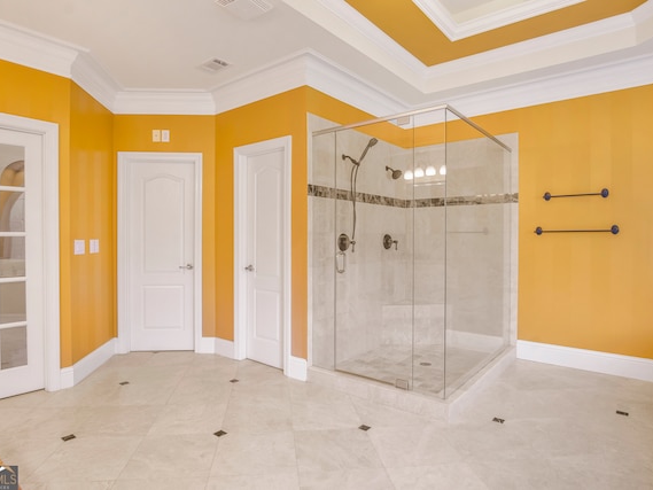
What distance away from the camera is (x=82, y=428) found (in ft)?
8.16

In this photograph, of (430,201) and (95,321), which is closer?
(430,201)

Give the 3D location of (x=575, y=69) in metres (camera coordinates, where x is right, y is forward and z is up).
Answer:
(2.20, 3.65, 1.56)

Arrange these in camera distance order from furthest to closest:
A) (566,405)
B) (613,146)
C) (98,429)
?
(613,146) → (566,405) → (98,429)

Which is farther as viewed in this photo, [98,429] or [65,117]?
[65,117]

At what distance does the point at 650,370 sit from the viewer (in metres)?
3.44

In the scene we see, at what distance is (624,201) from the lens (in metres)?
3.56

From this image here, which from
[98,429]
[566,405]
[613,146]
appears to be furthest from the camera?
[613,146]

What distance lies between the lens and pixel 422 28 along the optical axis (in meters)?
3.37

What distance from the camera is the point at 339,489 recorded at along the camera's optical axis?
195 centimetres

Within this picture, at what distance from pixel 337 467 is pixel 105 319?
9.26 ft

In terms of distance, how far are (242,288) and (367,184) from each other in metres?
1.57

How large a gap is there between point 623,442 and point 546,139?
2.66 m

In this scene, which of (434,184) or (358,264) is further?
(358,264)

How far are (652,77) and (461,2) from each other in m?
1.72

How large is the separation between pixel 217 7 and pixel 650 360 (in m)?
4.34

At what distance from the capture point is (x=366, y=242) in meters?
3.68

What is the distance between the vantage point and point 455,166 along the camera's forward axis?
323 cm

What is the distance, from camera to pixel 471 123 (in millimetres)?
3289

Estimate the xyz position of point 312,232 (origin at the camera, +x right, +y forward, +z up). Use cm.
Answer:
(-12, 345, 11)

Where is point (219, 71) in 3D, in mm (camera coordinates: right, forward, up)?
(-962, 3577, 1557)

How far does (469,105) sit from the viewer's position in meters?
4.31

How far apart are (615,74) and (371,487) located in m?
3.85
